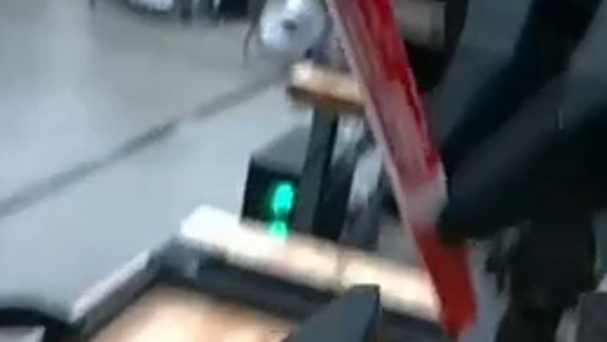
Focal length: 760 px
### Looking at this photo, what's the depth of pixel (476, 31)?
198 millimetres

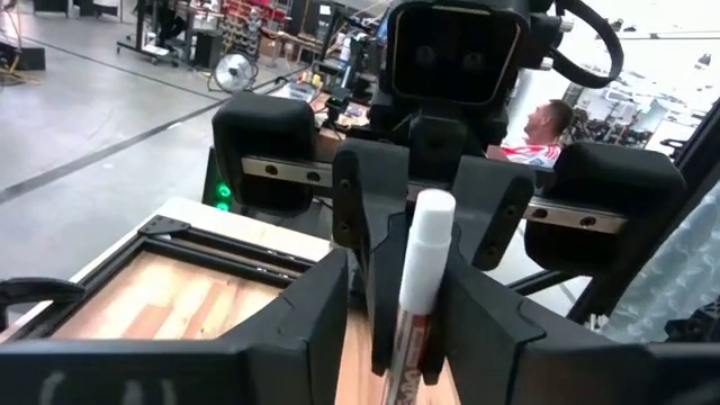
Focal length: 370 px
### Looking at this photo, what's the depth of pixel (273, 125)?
150 millimetres

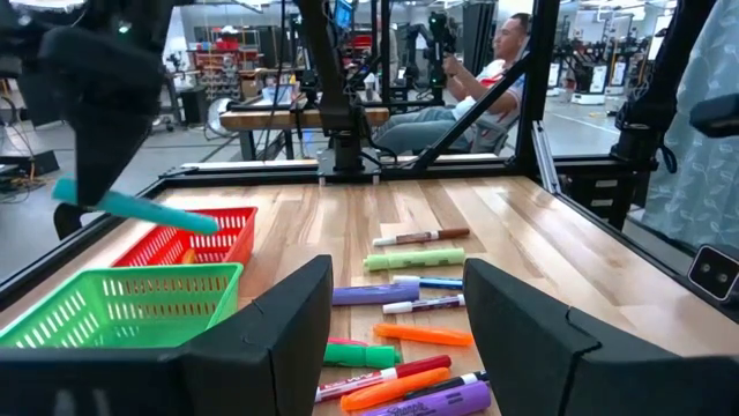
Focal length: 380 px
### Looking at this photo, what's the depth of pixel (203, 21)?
4199 millimetres

